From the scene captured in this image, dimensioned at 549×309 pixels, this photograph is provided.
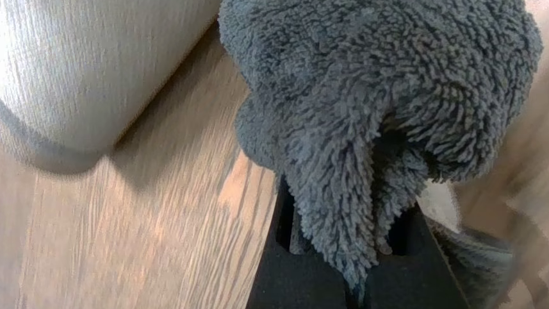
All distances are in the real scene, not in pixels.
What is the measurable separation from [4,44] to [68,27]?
3.8cm

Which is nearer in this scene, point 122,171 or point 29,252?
point 122,171

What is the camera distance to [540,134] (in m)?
0.207

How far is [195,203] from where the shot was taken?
0.328 metres

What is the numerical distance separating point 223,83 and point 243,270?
13.7 cm

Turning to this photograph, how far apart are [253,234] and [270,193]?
3.7cm

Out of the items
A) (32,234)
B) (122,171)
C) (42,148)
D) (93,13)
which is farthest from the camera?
(32,234)

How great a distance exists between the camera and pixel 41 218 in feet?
1.605

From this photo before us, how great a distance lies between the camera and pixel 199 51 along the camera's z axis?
29.8 centimetres

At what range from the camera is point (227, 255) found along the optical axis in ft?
1.041

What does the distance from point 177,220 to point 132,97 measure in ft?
0.384

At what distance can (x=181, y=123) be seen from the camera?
322 mm

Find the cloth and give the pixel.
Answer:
(379, 37)

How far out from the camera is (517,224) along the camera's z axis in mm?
218

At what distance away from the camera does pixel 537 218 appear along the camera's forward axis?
0.212 meters

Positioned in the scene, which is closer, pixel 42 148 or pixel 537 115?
pixel 537 115

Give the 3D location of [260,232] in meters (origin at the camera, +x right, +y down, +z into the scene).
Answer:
(-0.009, 0.055, 0.296)

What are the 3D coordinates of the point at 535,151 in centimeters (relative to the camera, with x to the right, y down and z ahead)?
(13.8, -0.1, 20.9)
